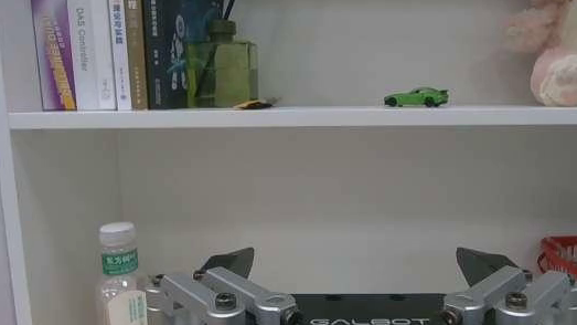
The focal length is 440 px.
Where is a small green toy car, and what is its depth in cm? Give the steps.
Pixel: (431, 97)
Edge pixels: (384, 97), (448, 97)
Span in pixels = 448 - 384 = 64 px
True span ~ 8.1 cm
Distance from the camera = focal length * true span / span in pixels = 440 * 8.1 / 64 = 55.7 cm
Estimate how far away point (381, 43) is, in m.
0.705
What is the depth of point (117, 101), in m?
0.530
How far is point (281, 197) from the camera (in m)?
0.739
